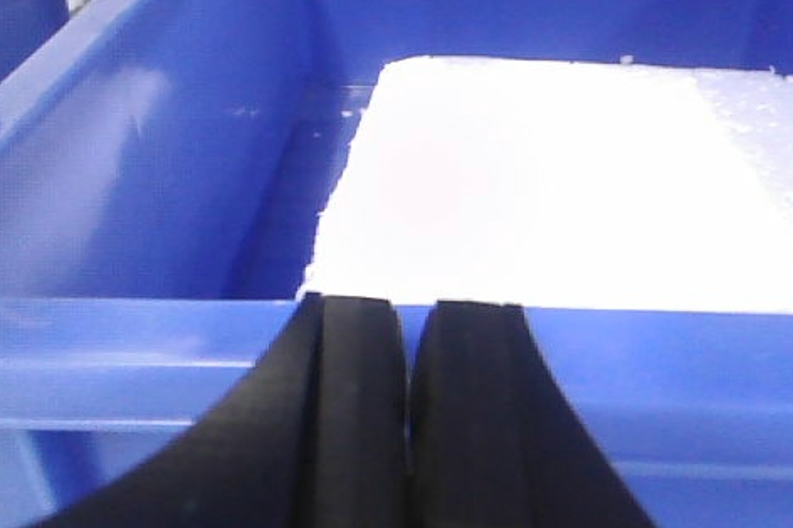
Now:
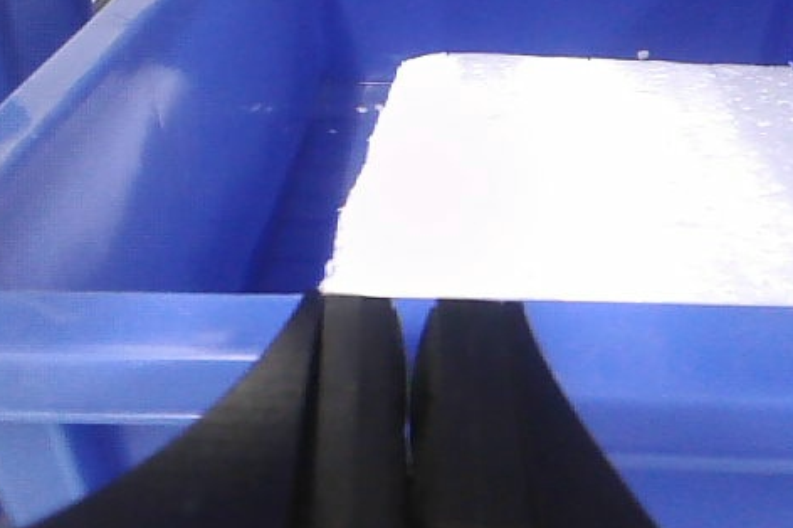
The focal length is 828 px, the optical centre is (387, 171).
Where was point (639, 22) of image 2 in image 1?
[622, 26]
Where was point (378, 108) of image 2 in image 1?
[361, 111]
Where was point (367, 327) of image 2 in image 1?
on the gripper
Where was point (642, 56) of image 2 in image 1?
[626, 60]
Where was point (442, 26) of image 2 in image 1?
[425, 32]
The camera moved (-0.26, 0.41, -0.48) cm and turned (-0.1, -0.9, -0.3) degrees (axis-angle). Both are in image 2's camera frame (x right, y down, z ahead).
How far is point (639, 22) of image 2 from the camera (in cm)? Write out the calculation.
Match in image 1: (622, 26)
Lens distortion: small
Without the rotation = (622, 26) rotated by (0.1, 0.9, 0.3) degrees = (637, 25)
Shift in y = 25 - 22 = 3 px, too small to triangulate
Depth by eye ~ 57.1 cm
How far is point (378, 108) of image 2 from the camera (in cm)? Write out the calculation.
Match in image 1: (361, 111)
Lens distortion: small
Without the rotation = (361, 111) rotated by (0.1, 0.9, 0.3) degrees = (374, 109)
Shift in x = 374 - 378 = -4 px, too small to triangulate
Depth by eye ~ 57.0 cm
